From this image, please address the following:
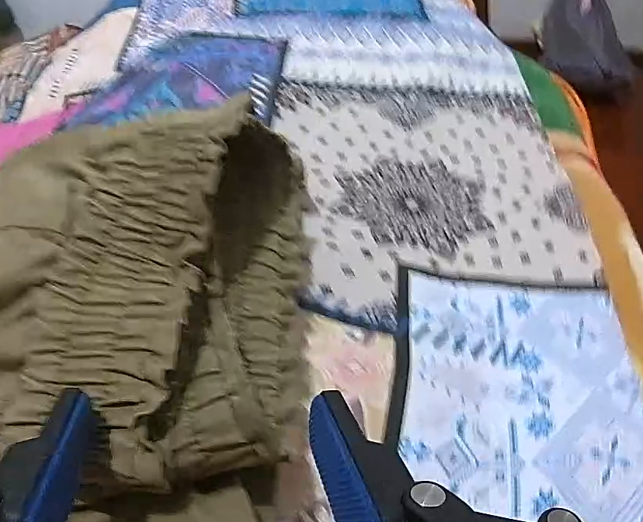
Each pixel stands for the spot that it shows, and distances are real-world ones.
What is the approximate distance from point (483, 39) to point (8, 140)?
0.533 m

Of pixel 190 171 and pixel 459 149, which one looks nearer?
pixel 190 171

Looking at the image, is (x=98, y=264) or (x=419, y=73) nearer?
(x=98, y=264)

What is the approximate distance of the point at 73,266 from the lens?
0.454 ft

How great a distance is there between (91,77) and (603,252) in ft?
2.152

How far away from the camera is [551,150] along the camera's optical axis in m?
0.335

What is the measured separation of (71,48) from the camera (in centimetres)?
66.8

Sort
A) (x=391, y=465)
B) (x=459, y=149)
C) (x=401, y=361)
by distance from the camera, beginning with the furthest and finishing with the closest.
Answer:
(x=459, y=149)
(x=401, y=361)
(x=391, y=465)

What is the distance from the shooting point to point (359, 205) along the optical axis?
30.0 cm

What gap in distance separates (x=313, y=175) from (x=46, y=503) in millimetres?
283

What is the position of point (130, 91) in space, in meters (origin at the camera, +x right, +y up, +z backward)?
(-0.170, 0.161, -0.402)

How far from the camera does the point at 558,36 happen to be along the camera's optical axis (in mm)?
1311

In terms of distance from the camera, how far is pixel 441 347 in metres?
0.213

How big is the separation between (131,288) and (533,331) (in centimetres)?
18.9

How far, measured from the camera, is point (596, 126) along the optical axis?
4.188 feet

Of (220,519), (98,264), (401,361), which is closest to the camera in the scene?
(220,519)

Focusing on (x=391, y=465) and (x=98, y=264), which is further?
(x=98, y=264)

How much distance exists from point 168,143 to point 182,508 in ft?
0.435

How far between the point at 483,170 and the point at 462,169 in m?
0.016

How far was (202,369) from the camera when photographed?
0.426 ft

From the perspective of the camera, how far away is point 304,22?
0.453m

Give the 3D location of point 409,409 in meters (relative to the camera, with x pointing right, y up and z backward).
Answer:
(0.037, -0.057, -0.183)

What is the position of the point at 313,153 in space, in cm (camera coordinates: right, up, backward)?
(-0.4, 7.9, -34.9)
